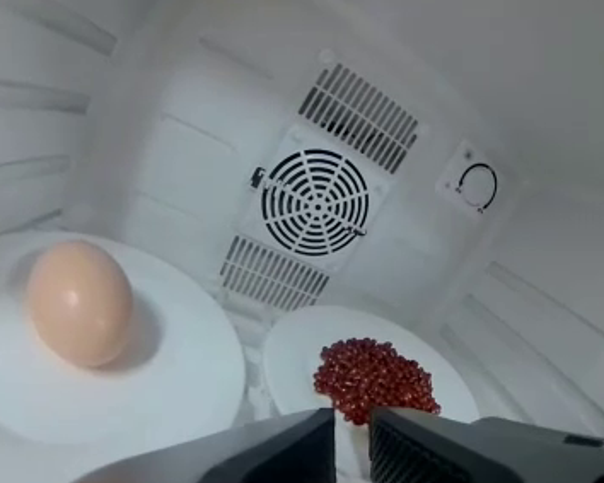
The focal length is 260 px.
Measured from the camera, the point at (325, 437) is eight centimetres away.
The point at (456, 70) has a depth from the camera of fourteen centimetres.
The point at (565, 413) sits nine centimetres from the camera.
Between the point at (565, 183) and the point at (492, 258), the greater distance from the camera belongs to the point at (492, 258).
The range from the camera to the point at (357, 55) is sixteen centimetres.
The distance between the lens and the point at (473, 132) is eighteen centimetres.
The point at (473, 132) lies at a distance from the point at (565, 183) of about nine centimetres.
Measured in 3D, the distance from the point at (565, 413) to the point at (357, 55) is twenty-eight centimetres.
